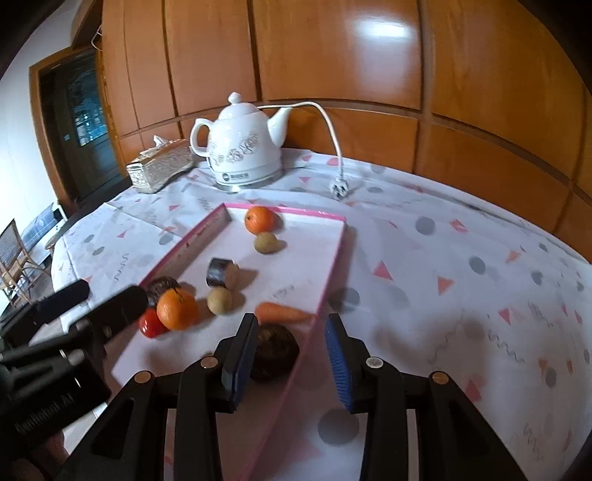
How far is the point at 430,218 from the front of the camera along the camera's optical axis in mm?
285

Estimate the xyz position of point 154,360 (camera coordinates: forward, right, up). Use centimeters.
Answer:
(17.4, -13.1, -9.8)

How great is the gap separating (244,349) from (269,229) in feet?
0.734

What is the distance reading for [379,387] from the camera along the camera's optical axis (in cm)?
6.5

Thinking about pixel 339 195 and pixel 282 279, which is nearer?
pixel 282 279

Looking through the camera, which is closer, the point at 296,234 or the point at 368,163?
the point at 296,234

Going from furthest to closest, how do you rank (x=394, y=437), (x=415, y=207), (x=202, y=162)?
(x=202, y=162)
(x=415, y=207)
(x=394, y=437)

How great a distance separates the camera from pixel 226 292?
20.9 centimetres

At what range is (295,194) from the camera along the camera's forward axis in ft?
1.163

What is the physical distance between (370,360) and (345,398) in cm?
1.9

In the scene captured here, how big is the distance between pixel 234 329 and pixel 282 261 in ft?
0.327

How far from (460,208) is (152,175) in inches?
27.83

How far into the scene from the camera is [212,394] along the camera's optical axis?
6.3cm

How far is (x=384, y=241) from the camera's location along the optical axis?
27.6 cm

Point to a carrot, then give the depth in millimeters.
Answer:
(282,313), 196 millimeters

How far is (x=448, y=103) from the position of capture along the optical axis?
26.7 centimetres

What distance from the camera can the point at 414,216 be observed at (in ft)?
0.981

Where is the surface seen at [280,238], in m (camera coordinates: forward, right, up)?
(0.296, -0.013, 0.025)
